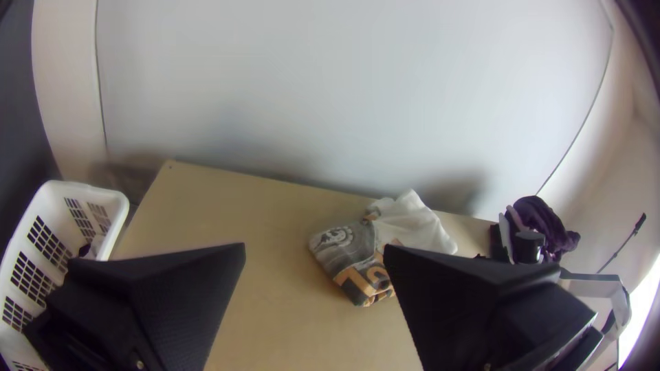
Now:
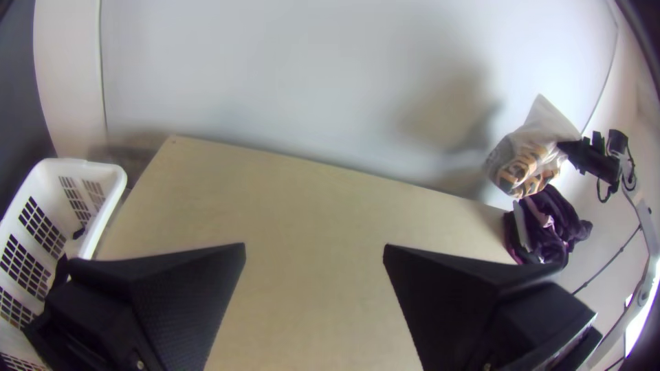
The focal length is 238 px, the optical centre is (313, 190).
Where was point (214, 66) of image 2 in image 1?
[206, 94]
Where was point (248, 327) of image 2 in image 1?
[241, 337]
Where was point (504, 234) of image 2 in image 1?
[490, 247]
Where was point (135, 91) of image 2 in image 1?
[134, 114]
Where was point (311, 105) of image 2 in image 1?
[299, 129]
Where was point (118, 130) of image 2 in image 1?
[118, 151]
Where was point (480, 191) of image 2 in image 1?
[467, 205]
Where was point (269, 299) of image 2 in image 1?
[258, 313]
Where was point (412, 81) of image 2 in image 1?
[396, 103]
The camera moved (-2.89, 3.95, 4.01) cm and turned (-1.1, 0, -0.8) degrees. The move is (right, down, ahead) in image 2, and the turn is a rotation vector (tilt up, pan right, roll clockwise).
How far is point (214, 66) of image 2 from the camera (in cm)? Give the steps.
Same point in image 1: (206, 94)
Lens distortion: too large to triangulate
Depth: about 47.7 cm
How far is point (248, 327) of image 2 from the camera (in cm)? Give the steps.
Same point in image 1: (241, 337)
Lens distortion: too large to triangulate
Depth: about 26.6 cm
